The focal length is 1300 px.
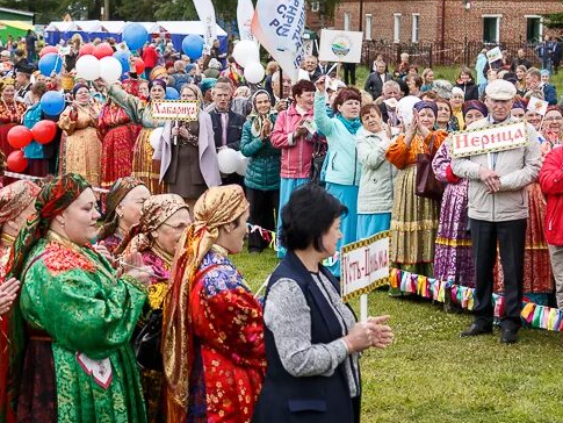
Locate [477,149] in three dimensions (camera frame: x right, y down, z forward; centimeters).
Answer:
(153, -49, 1018)

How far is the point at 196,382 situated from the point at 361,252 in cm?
87

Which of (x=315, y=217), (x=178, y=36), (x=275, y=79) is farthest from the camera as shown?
(x=178, y=36)

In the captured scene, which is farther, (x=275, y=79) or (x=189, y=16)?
(x=189, y=16)

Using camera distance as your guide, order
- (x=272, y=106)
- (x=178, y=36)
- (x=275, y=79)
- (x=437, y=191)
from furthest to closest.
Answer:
(x=178, y=36) > (x=275, y=79) > (x=272, y=106) > (x=437, y=191)

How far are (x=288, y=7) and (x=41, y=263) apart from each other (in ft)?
30.3

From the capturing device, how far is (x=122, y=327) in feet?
16.8

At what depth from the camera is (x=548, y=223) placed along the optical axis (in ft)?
33.1

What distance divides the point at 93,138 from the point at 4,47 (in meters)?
32.4

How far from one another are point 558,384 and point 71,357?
4926 millimetres

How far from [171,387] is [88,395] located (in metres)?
0.40

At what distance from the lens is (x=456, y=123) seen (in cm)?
1280

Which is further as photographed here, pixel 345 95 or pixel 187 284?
pixel 345 95

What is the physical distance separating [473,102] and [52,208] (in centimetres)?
748

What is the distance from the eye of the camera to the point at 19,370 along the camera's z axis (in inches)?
208

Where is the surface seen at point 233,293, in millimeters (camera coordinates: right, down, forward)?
(-190, 327, 5214)

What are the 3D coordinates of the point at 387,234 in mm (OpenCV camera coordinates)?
(491, 105, 6059)

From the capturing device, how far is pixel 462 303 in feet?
37.6

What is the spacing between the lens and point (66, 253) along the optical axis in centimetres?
514

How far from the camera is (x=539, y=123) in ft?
38.4

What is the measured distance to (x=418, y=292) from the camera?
12079mm

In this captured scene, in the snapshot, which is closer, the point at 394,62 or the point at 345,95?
the point at 345,95

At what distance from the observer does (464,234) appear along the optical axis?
1147 cm
